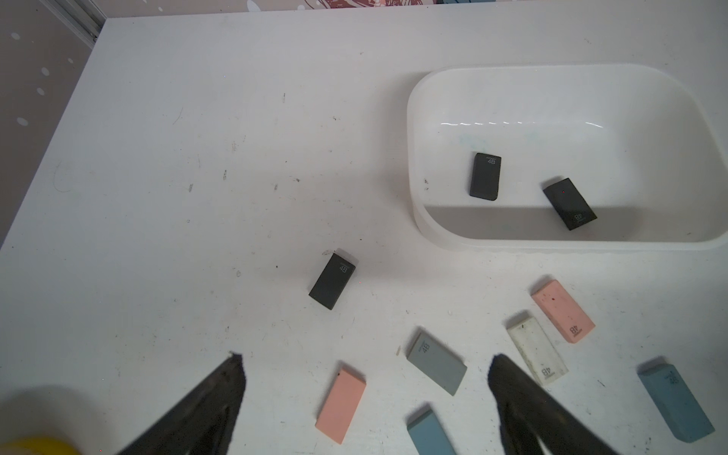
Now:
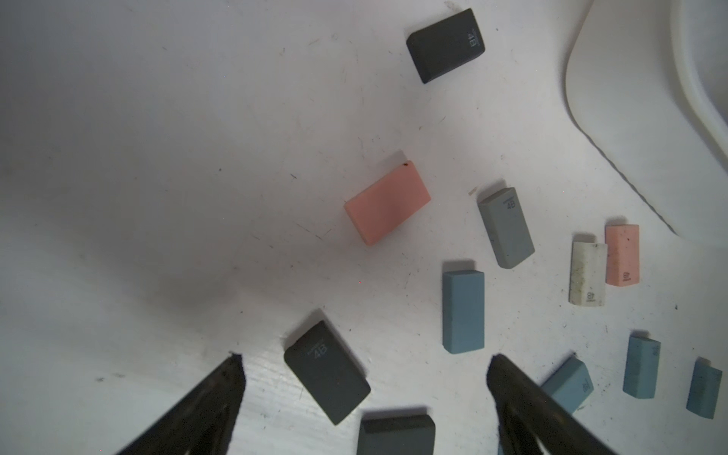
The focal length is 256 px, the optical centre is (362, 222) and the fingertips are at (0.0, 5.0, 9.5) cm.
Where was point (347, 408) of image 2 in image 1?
out of view
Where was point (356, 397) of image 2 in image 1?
out of view
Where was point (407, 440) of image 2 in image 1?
out of view
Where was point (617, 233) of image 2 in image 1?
[540, 300]
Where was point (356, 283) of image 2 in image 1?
out of view
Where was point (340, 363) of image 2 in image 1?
out of view
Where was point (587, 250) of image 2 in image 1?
[517, 335]
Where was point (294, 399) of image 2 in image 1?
out of view
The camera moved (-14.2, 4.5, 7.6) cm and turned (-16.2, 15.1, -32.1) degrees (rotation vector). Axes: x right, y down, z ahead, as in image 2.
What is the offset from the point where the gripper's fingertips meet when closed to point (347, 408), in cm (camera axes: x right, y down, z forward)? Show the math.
Same point in image 1: out of view, so can't triangulate
Depth ≈ 13.4 cm
Right of the camera ≈ -0.8 cm
Down from the camera ≈ 9.2 cm
Offset = (right, down, depth) − fingertips = (-0.8, 9.2, 13.4) − (0.0, 5.0, 9.5) = (-0.8, 4.2, 3.9) cm
Between the fingers? no
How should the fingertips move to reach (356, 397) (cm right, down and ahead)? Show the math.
Same point in image 1: out of view, so can't triangulate
Depth ≈ 13.5 cm
Right of the camera ≈ -0.3 cm
Down from the camera ≈ 8.7 cm
Offset = (right, down, depth) − fingertips = (-0.3, 8.7, 13.5) − (0.0, 5.0, 9.5) = (-0.3, 3.7, 4.0) cm
Between the fingers? no
